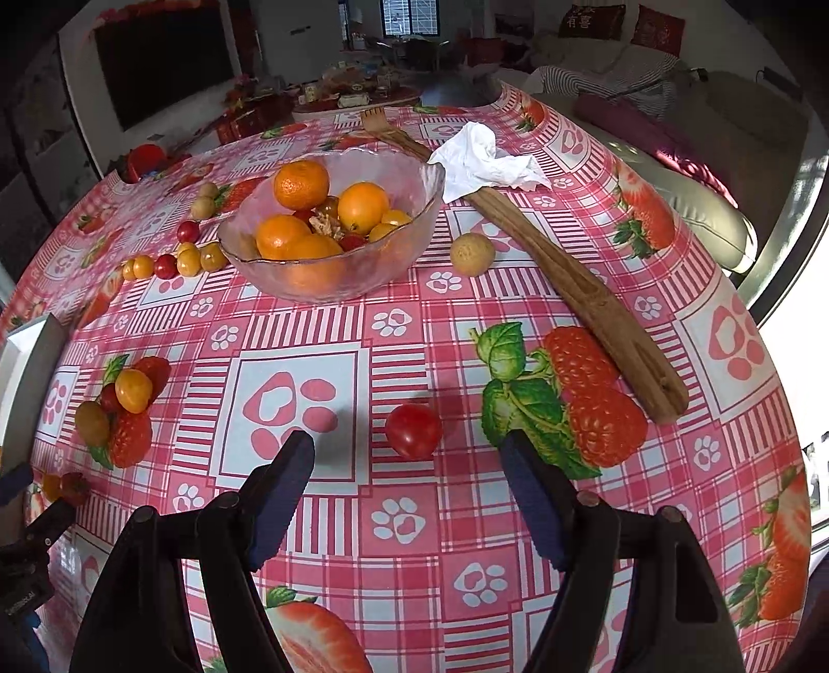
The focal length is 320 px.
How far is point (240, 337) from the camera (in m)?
0.160
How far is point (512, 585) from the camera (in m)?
0.090
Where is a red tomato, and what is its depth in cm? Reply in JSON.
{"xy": [414, 429], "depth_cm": 11.0}
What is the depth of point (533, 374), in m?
0.138
